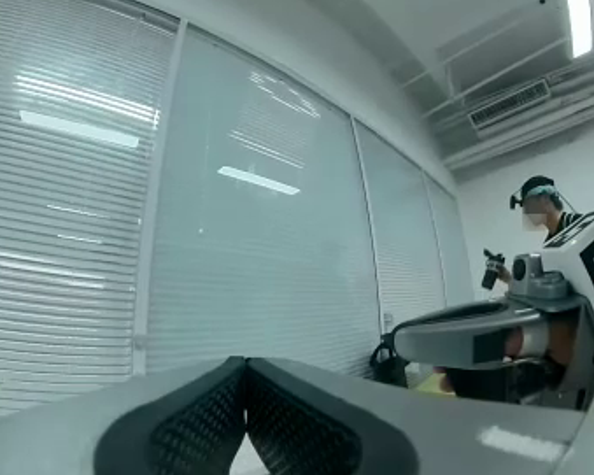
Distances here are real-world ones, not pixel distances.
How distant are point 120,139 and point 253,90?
2.027 feet

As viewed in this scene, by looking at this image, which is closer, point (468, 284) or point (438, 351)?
point (438, 351)

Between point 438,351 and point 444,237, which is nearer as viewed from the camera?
point 438,351

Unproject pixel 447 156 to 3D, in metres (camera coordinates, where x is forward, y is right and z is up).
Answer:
(2.897, 1.756, 0.903)

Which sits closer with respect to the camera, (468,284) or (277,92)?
(277,92)

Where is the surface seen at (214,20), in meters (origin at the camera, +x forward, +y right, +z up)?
(0.963, -0.330, 1.003)

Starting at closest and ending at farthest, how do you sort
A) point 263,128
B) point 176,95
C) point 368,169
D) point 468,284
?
1. point 176,95
2. point 263,128
3. point 368,169
4. point 468,284

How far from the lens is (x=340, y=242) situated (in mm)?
1165

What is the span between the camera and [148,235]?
23.61 inches

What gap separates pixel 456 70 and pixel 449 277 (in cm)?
203.1

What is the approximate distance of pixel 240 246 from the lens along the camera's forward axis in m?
0.802

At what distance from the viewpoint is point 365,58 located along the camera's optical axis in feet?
6.800

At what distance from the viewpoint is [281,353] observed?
0.823 meters

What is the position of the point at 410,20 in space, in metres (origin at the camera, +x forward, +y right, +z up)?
(1.788, 1.012, 1.740)

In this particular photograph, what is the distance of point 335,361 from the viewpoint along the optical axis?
99.3cm

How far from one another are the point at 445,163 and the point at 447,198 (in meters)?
0.464

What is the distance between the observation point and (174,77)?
0.751m

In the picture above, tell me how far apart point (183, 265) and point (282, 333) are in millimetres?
400

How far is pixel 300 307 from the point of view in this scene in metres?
0.921

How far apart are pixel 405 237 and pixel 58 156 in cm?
174.7

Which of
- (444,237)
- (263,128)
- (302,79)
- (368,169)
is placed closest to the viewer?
(263,128)

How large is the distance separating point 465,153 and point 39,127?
132.33 inches

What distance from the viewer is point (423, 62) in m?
2.178
